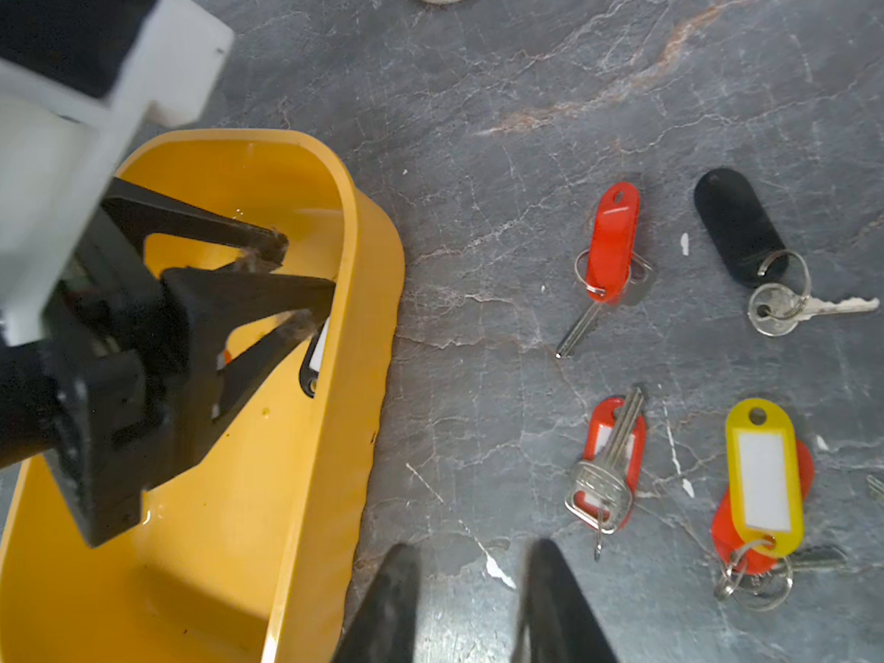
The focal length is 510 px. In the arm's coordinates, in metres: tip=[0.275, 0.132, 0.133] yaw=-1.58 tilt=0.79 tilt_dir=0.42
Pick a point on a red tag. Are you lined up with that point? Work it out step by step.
Red tag: pixel (757, 565)
Going straight down, the gripper lands at: (593, 466)
Gap right in the image ≈ 0.056 m
Gap up in the image ≈ -0.027 m
Image right, in the arm's axes = (cos(yaw), sin(yaw)) = (cos(-1.58), sin(-1.58)) = (-0.009, -1.000)
Image up, in the arm's axes = (-sin(yaw), cos(yaw)) = (1.000, -0.009)
Move = gap right · image right + gap up · image up = 0.056 · (-0.009, -1.000) + (-0.027) · (1.000, -0.009) = (-0.028, -0.056) m
Target = tip + move = (0.275, 0.132) + (-0.028, -0.056) = (0.247, 0.076) m
Length of the move = √((-0.028)² + (-0.056)²) = 0.063 m
Lined up (within 0.02 m)? 0.063 ≥ 0.02, so no
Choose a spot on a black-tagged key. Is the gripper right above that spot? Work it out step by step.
Black-tagged key: pixel (732, 214)
Going straight down, the gripper lands at: (593, 466)
Gap right in the image ≈ 0.060 m
Gap up in the image ≈ 0.093 m
Image right, in the arm's axes = (cos(yaw), sin(yaw)) = (cos(-1.58), sin(-1.58)) = (-0.009, -1.000)
Image up, in the arm's axes = (-sin(yaw), cos(yaw)) = (1.000, -0.009)
Move = gap right · image right + gap up · image up = 0.060 · (-0.009, -1.000) + 0.093 · (1.000, -0.009) = (0.092, -0.061) m
Target = tip + move = (0.275, 0.132) + (0.092, -0.061) = (0.367, 0.071) m
Length of the move = √(0.092² + (-0.061)²) = 0.110 m
Lined up (within 0.02 m)? 0.110 ≥ 0.02, so no
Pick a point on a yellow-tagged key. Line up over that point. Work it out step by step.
Yellow-tagged key: pixel (757, 426)
Going straight down, the gripper lands at: (593, 466)
Gap right in the image ≈ 0.061 m
Gap up in the image ≈ 0.016 m
Image right, in the arm's axes = (cos(yaw), sin(yaw)) = (cos(-1.58), sin(-1.58)) = (-0.009, -1.000)
Image up, in the arm's axes = (-sin(yaw), cos(yaw)) = (1.000, -0.009)
Move = gap right · image right + gap up · image up = 0.061 · (-0.009, -1.000) + 0.016 · (1.000, -0.009) = (0.015, -0.061) m
Target = tip + move = (0.275, 0.132) + (0.015, -0.061) = (0.290, 0.071) m
Length of the move = √(0.015² + (-0.061)²) = 0.063 m
Lined up already (within 0.02 m)? 0.063 ≥ 0.02, so no
